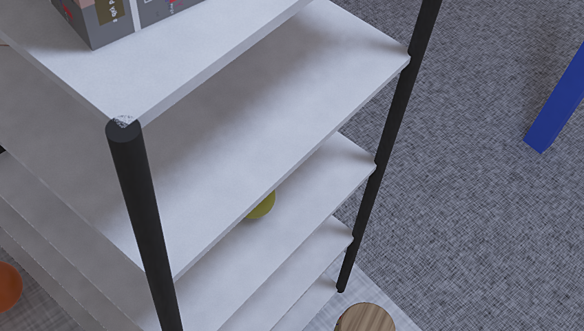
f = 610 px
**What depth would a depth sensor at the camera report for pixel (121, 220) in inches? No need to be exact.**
15

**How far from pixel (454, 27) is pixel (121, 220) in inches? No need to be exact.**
82

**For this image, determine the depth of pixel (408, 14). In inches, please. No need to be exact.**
90

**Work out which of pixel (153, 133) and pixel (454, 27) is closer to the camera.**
pixel (153, 133)

